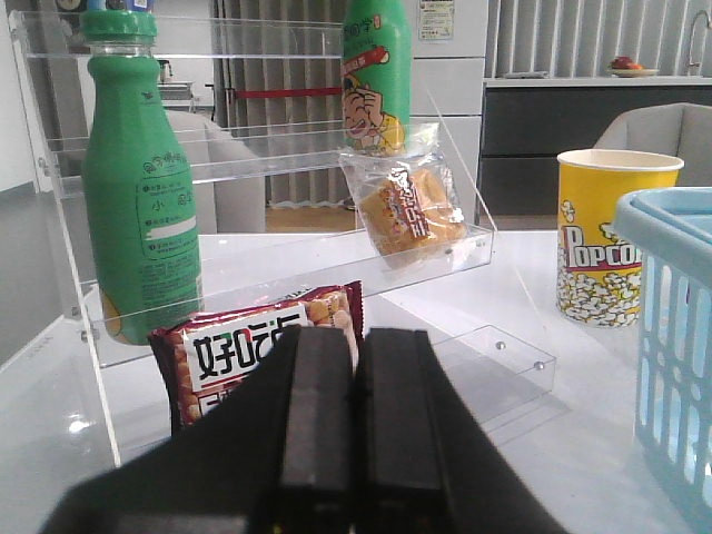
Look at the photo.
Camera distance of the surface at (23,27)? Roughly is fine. approximately 0.40 m
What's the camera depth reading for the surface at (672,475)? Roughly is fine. approximately 0.35 m
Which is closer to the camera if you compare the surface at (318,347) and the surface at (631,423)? the surface at (318,347)
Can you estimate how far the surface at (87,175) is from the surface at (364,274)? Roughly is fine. approximately 0.20 m
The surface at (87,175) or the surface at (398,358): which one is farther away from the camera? the surface at (87,175)
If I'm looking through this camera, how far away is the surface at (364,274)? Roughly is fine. approximately 0.43 m
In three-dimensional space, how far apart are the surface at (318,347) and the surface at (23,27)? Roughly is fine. approximately 0.42 m
